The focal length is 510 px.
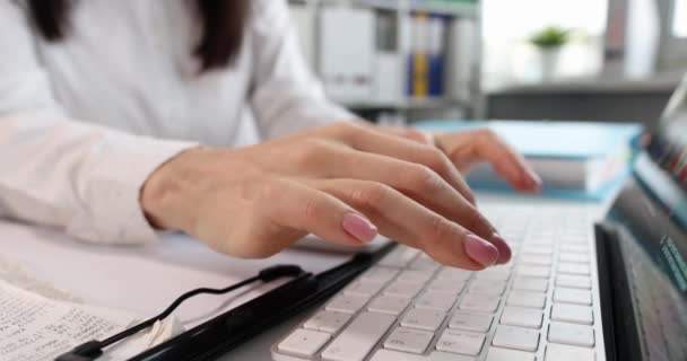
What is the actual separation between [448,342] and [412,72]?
1756 mm

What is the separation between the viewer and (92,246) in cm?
43

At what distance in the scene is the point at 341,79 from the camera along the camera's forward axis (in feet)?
5.53

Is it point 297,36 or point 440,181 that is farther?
point 297,36

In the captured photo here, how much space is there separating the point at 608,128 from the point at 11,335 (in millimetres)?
1018

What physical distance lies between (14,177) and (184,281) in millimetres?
249

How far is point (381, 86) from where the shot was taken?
1.80 m

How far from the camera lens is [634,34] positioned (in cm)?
169

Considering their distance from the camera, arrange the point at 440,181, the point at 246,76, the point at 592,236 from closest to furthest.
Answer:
the point at 440,181 < the point at 592,236 < the point at 246,76

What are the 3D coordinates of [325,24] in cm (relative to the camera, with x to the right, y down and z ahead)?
(-5, -49, 161)

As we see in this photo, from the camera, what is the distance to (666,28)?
1.83 meters

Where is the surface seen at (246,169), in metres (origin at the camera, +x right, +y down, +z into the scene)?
(-0.07, -0.01, 0.37)

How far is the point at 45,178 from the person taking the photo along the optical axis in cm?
46

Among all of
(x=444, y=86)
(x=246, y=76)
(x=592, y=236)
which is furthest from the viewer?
(x=444, y=86)

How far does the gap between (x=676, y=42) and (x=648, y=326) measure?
76.5 inches

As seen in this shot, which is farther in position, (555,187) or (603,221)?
(555,187)

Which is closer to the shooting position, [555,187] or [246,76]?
[555,187]

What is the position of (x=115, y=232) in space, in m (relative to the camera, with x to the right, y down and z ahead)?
(-0.19, 0.04, 0.42)

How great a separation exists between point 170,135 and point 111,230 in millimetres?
422

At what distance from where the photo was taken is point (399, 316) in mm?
267

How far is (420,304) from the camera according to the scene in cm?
28

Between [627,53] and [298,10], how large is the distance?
107 centimetres

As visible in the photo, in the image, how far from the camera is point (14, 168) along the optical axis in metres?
0.48
